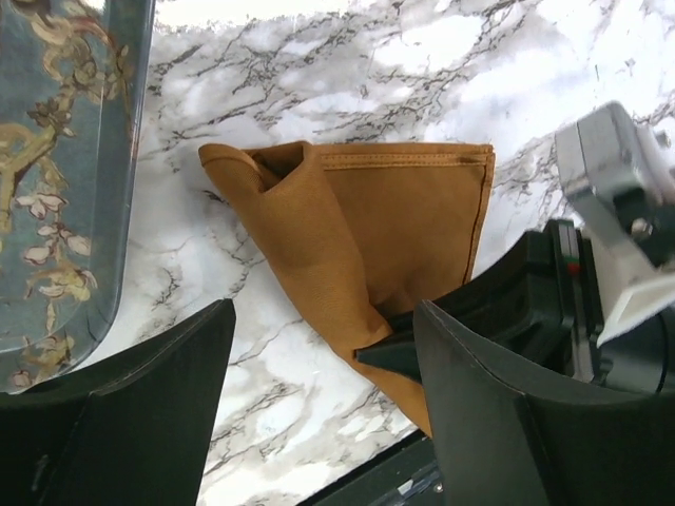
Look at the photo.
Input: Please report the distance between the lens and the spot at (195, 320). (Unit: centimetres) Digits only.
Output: 12.0
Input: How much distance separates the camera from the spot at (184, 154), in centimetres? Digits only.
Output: 17.7
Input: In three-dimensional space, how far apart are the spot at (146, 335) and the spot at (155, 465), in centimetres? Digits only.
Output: 12.5
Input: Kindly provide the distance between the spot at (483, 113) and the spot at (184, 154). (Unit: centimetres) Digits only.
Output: 18.1
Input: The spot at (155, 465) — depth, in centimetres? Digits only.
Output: 8.6
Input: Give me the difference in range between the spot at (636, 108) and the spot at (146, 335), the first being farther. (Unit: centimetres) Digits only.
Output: 14.1
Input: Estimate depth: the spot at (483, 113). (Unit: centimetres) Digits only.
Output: 25.5
